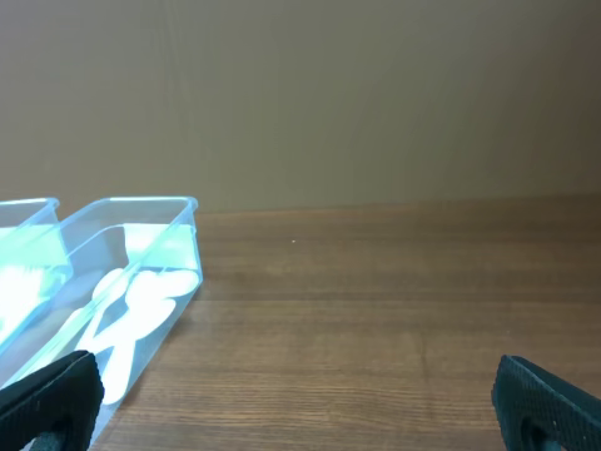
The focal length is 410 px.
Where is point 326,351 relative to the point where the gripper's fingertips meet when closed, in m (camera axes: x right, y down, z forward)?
(0.023, 0.075, 0.260)

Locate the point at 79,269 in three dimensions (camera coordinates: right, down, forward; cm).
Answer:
(-24.0, 4.8, 43.6)

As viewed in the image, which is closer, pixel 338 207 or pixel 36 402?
pixel 36 402

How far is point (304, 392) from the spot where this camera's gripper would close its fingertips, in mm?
241

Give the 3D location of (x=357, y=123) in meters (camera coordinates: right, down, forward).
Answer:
(0.080, -0.145, 0.576)

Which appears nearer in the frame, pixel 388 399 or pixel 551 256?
pixel 388 399

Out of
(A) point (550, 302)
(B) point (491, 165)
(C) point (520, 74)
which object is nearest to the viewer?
(A) point (550, 302)

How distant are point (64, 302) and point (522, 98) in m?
0.630

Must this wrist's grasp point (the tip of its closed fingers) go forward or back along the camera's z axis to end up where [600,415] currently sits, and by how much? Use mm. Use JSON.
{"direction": "back", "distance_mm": 29}

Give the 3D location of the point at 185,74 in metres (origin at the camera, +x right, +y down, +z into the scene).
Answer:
(-0.160, -0.211, 0.563)

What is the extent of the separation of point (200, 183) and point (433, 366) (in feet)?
1.450

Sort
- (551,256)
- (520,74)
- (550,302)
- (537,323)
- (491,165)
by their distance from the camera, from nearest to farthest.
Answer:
(537,323) < (550,302) < (551,256) < (520,74) < (491,165)

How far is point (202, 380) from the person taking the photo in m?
0.337

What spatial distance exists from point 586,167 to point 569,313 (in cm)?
31.4

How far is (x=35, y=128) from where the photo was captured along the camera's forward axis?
2.015ft

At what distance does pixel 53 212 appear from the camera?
465mm

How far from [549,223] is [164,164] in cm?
54.9

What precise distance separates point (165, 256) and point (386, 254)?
0.257 metres

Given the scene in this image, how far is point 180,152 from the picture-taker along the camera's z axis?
614 millimetres

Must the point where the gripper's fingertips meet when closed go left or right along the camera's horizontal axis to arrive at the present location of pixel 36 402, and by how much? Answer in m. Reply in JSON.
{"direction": "left", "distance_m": 0.046}

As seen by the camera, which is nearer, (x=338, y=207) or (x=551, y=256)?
(x=551, y=256)

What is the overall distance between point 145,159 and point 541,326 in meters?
0.558

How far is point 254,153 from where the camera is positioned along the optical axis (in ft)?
1.990

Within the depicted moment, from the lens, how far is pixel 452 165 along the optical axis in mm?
594

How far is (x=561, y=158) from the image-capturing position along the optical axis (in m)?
0.578

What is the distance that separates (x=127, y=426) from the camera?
0.301 metres

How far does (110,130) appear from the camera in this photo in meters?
0.607
